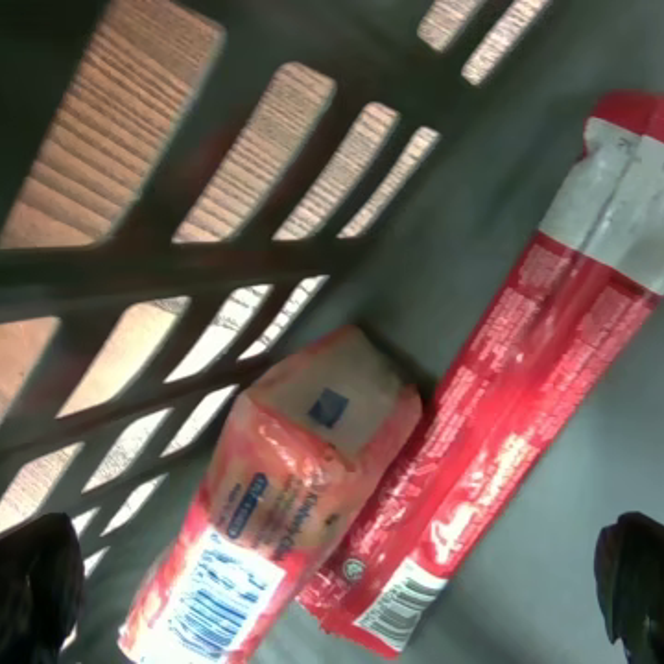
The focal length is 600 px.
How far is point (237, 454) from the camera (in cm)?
10.6
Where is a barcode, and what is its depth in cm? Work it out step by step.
Pixel: (229, 580)
Edge pixels: (181, 584), (253, 622)
Apparent span = √((253 − 181)² + (622 − 584)²) = 81 px
Real span ≈ 1.6 cm
Depth = focal length × real span / apparent span = 600 × 1.6 / 81 = 11.9 cm
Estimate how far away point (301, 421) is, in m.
0.106
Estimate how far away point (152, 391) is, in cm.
11.3
